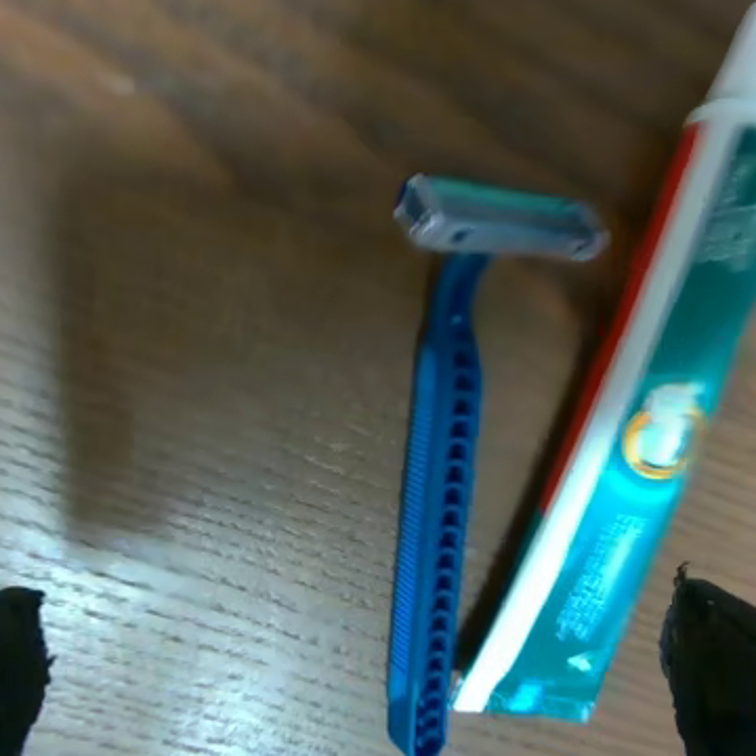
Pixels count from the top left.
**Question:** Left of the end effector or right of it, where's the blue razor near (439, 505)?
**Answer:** right

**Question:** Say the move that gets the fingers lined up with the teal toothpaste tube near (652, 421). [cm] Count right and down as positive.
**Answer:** (6, -1)

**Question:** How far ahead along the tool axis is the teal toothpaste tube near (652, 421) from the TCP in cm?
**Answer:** 4

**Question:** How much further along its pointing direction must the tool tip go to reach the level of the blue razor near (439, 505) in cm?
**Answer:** 4

